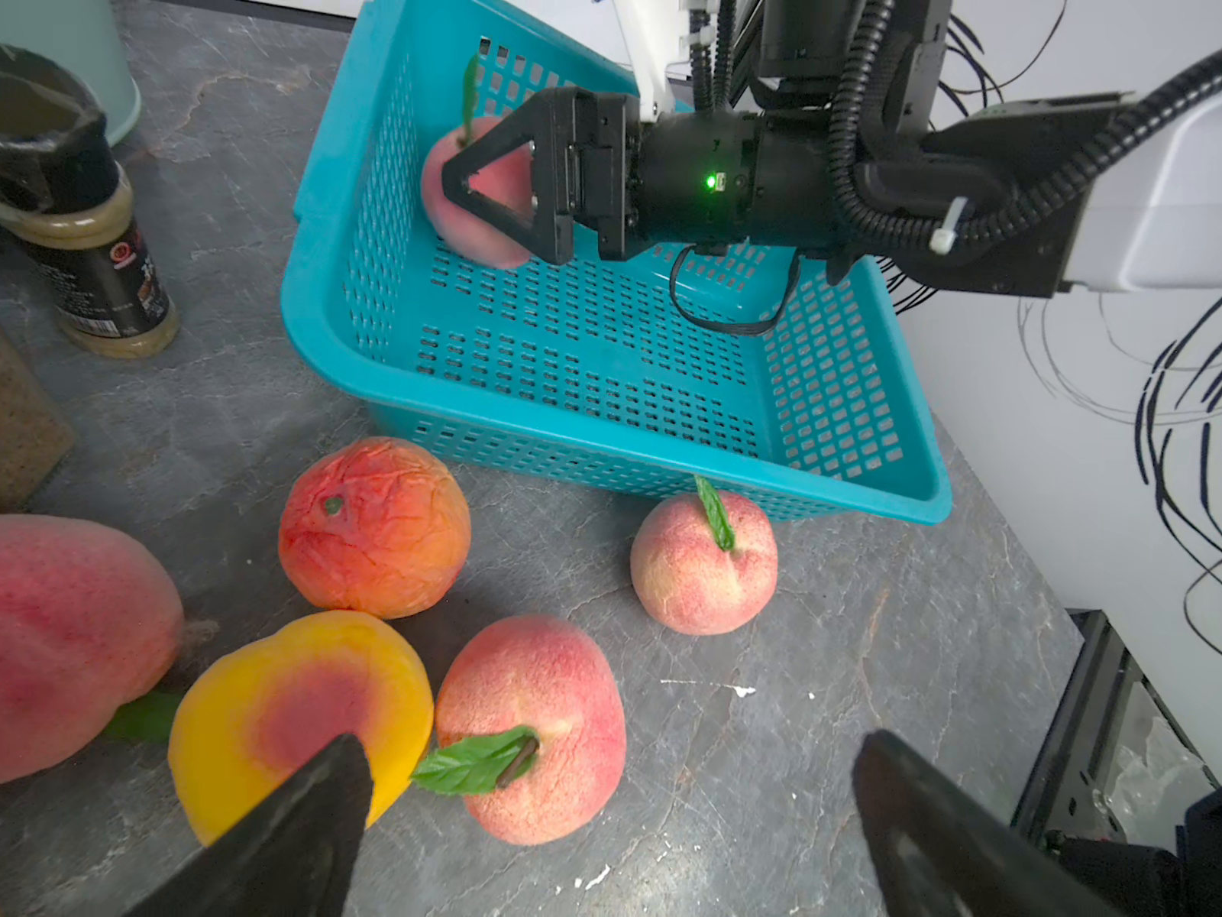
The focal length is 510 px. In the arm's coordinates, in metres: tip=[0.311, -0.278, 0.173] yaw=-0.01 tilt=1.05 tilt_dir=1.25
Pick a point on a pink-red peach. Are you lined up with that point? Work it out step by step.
Pink-red peach: at (531, 673)
Where the gripper would land, going straight down: (462, 761)
Offset right in the image ≈ 0.019 m
Offset up in the image ≈ 0.027 m
Image right, in the arm's axes = (cos(yaw), sin(yaw)) = (cos(-0.01), sin(-0.01)) = (1.000, -0.010)
Image up, in the arm's axes = (-sin(yaw), cos(yaw)) = (0.010, 1.000)
Move = offset right · image right + offset up · image up = 0.019 · (1.000, -0.010) + 0.027 · (0.010, 1.000) = (0.019, 0.027) m
New position = tip + move = (0.311, -0.278) + (0.019, 0.027) = (0.330, -0.251) m
Distance to move = √(0.019² + 0.027²) = 0.033 m
Lined up (within 0.02 m)? 0.033 ≥ 0.02, so no
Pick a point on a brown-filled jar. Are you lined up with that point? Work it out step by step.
Brown-filled jar: at (6, 106)
Where the gripper would land, going straight down: (462, 761)
Offset right in the image ≈ -0.167 m
Offset up in the image ≈ 0.158 m
Image right, in the arm's axes = (cos(yaw), sin(yaw)) = (cos(-0.01), sin(-0.01)) = (1.000, -0.010)
Image up, in the arm's axes = (-sin(yaw), cos(yaw)) = (0.010, 1.000)
Move = offset right · image right + offset up · image up = -0.167 · (1.000, -0.010) + 0.158 · (0.010, 1.000) = (-0.165, 0.160) m
New position = tip + move = (0.311, -0.278) + (-0.165, 0.160) = (0.146, -0.118) m
Distance to move = √((-0.165)² + 0.160²) = 0.230 m
Lined up (within 0.02 m)? 0.230 ≥ 0.02, so no
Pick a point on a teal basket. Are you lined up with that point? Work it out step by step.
Teal basket: at (546, 371)
Where the gripper would land, going straight down: (462, 761)
Offset right in the image ≈ 0.038 m
Offset up in the image ≈ 0.211 m
Image right, in the arm's axes = (cos(yaw), sin(yaw)) = (cos(-0.01), sin(-0.01)) = (1.000, -0.010)
Image up, in the arm's axes = (-sin(yaw), cos(yaw)) = (0.010, 1.000)
Move = offset right · image right + offset up · image up = 0.038 · (1.000, -0.010) + 0.211 · (0.010, 1.000) = (0.040, 0.211) m
New position = tip + move = (0.311, -0.278) + (0.040, 0.211) = (0.351, -0.067) m
Distance to move = √(0.040² + 0.211²) = 0.215 m
Lined up (within 0.02 m)? 0.215 ≥ 0.02, so no
